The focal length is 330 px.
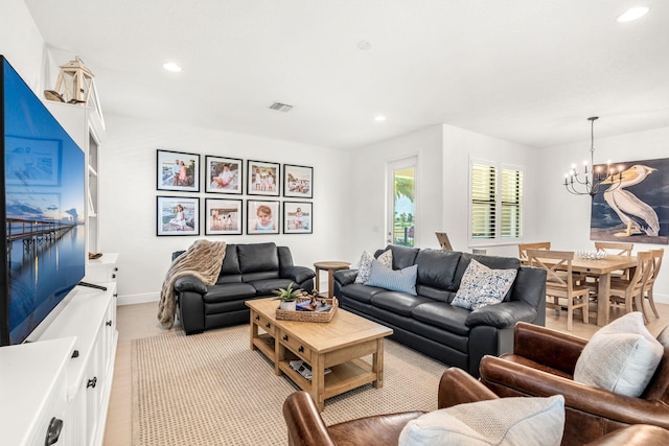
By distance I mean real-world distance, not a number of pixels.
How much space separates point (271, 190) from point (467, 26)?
3.97 meters

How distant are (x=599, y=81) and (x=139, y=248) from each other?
19.1ft

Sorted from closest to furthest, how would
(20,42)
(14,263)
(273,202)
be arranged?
(14,263) < (20,42) < (273,202)

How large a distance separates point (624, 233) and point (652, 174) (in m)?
0.96

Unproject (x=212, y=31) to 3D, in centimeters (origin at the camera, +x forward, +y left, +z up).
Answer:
(244, 91, 142)

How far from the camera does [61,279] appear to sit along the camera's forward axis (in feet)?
5.20

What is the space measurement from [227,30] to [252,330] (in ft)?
8.31

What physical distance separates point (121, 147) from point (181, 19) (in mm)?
2881

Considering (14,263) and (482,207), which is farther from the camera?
(482,207)

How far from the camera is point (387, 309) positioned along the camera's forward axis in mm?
3309

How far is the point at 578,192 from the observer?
5.75 meters

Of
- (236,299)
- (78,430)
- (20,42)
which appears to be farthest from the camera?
(236,299)

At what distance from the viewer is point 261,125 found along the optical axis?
4887mm

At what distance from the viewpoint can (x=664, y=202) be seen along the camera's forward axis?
16.1ft

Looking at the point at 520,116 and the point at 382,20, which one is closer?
the point at 382,20

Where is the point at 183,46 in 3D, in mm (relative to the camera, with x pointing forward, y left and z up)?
(2635, 1211, 1417)

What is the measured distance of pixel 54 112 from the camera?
2137 millimetres

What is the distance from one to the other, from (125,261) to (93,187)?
5.72 feet

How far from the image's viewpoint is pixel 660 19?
2.26m

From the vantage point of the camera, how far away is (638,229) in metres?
5.13

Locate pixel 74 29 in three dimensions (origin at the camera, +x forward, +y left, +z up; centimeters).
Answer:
(241, 191, 142)

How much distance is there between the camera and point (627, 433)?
0.85m
